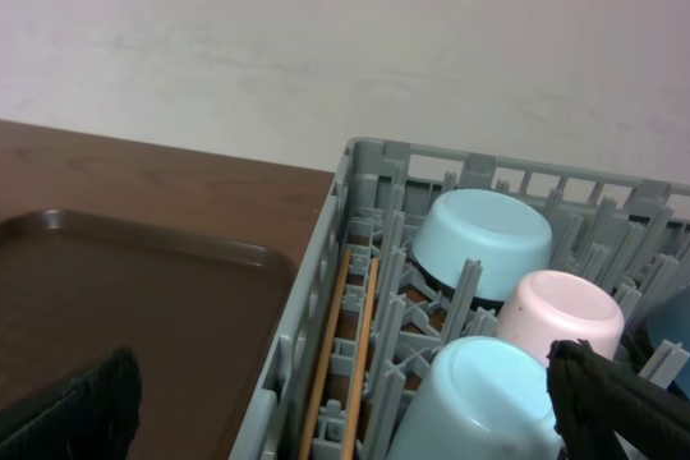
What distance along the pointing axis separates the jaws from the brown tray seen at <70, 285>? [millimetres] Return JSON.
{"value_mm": 226}

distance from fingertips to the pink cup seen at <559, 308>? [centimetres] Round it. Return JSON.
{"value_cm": 18}

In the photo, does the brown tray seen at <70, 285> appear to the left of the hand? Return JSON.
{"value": true}

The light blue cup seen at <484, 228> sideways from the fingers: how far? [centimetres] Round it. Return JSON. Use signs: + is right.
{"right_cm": 11}

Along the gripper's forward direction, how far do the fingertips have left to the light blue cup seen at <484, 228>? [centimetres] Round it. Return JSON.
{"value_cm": 22}

